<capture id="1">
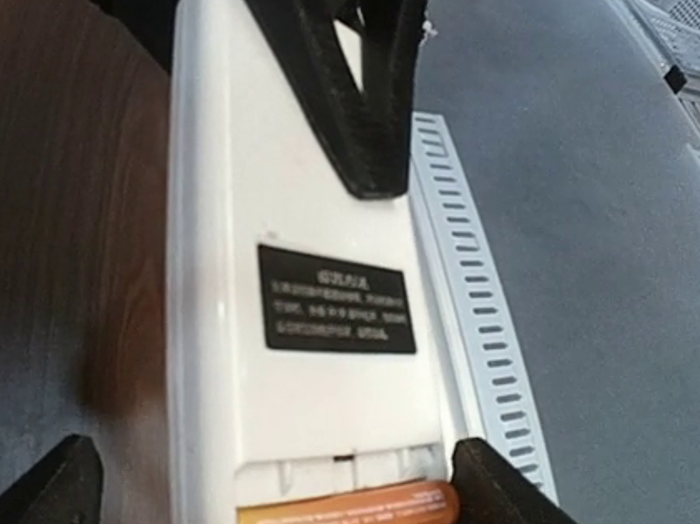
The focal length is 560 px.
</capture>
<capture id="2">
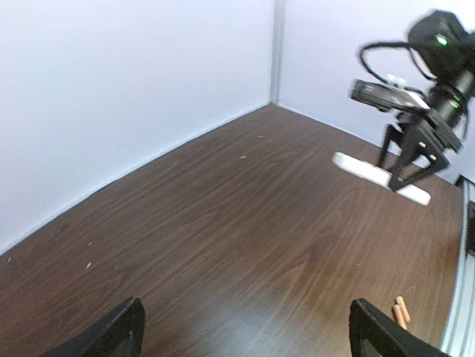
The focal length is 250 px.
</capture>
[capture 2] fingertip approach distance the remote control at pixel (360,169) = 18.7 centimeters
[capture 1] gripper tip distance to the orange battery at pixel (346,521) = 2.3 centimeters
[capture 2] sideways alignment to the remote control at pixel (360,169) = 13.0 centimeters to the right
